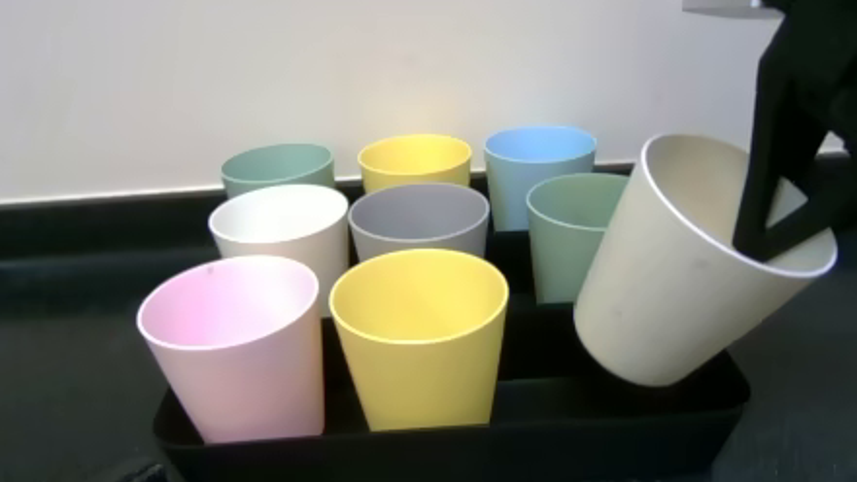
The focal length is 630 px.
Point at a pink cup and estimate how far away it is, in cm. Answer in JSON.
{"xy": [234, 346], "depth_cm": 23.4}
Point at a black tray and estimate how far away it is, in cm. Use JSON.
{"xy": [471, 459], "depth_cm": 26.9}
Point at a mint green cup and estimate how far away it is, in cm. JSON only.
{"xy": [568, 240], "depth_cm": 31.2}
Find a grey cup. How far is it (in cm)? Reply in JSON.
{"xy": [418, 220], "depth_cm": 35.9}
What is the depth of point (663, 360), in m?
0.247
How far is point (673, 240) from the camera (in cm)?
21.3
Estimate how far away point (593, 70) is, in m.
0.447
